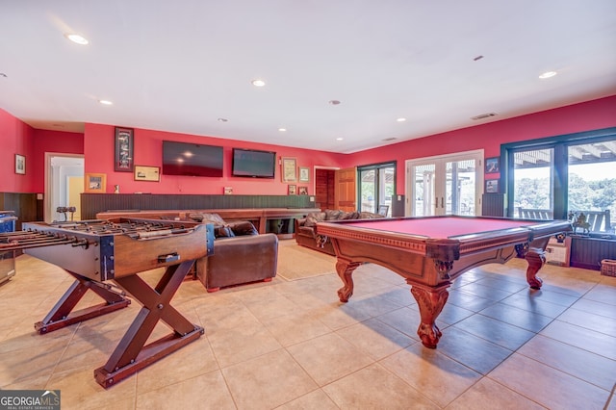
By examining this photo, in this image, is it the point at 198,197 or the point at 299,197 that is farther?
the point at 299,197

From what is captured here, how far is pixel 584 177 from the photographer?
4234 mm

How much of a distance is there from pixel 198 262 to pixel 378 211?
5807mm

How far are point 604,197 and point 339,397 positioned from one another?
17.3ft

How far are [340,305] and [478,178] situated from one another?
4.52 meters

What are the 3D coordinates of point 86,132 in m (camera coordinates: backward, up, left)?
(-5.34, 1.48, 4.52)

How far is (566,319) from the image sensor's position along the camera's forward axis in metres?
2.35

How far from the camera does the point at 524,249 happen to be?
2354 mm

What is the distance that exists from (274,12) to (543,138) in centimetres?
497

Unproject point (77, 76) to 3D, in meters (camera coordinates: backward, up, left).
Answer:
(-3.27, 1.60, 2.88)

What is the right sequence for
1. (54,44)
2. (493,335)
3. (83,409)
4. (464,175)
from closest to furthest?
(83,409)
(493,335)
(54,44)
(464,175)

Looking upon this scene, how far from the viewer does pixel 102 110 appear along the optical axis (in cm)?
456

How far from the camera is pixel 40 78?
3316mm

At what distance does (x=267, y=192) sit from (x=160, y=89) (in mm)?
4078

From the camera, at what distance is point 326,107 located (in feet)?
14.6

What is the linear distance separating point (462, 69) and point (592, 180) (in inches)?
123

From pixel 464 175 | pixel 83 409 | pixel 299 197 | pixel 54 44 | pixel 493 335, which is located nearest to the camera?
pixel 83 409

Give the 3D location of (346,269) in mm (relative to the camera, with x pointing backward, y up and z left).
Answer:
(-2635, -643, -382)

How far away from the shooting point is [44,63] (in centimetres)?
293

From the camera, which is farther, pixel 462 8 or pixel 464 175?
pixel 464 175

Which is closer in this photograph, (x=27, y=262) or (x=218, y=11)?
(x=218, y=11)

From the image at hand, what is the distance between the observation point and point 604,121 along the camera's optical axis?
391 cm

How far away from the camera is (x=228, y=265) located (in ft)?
10.1
